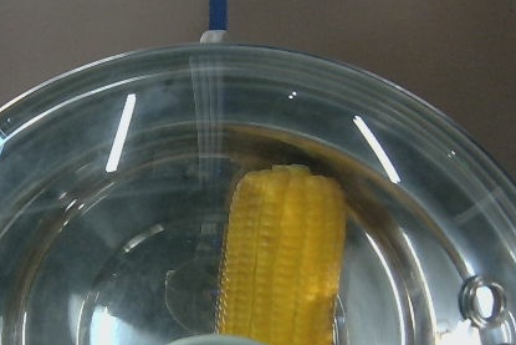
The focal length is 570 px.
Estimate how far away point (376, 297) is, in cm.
25.2
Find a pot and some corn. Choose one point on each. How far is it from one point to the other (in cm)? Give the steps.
Pot: pixel (54, 253), depth ≈ 24.9 cm
Corn: pixel (286, 226), depth ≈ 23.1 cm
Offset across the image ≈ 9.8 cm
Depth offset = 24.9 - 23.1 = 1.8 cm
Distance = √(offset across the image² + depth offset²) = √(9.8² + 1.8²) = 10.0 cm
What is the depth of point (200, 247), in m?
0.290
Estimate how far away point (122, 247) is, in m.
0.279
